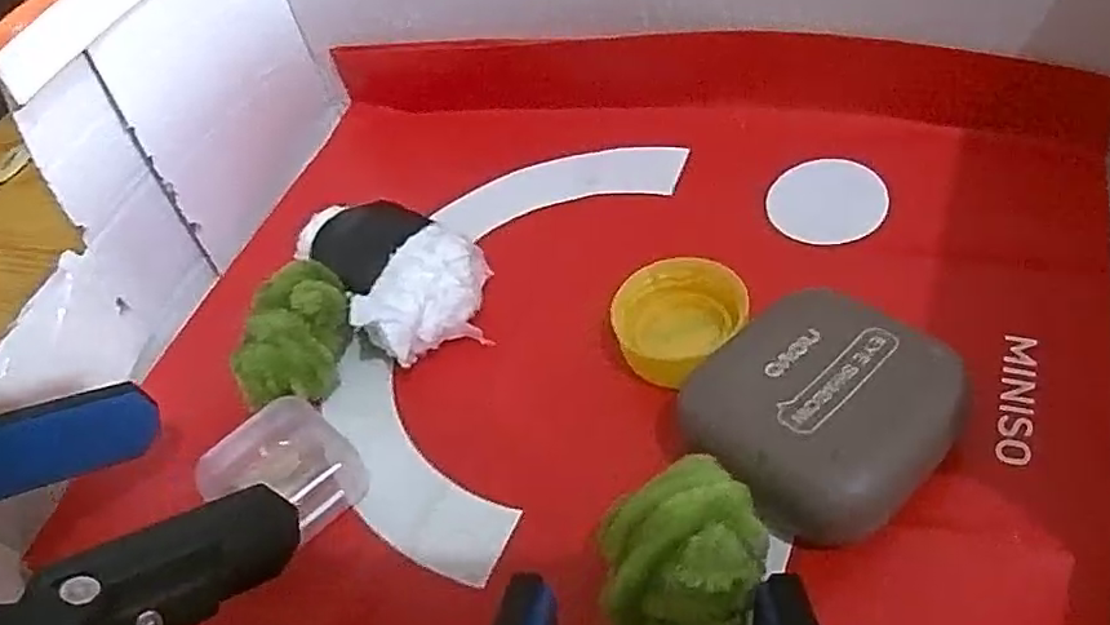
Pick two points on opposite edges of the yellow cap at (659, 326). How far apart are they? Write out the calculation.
Actual size ≈ 3.2 cm
Edges: (622, 361), (725, 264)
Apparent size = sqrt((725 - 622)^2 + (361 - 264)^2) = 141 px
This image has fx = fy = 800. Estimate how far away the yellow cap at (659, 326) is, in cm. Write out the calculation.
Depth = focal length * actual size / apparent size = 800 * 3.2 / 141 = 18.2 cm
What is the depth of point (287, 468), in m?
0.158
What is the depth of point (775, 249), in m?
0.195
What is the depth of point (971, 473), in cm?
14.9
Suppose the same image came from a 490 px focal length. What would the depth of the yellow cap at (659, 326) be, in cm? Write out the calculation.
Depth = focal length * actual size / apparent size = 490 * 3.2 / 141 = 11.1 cm
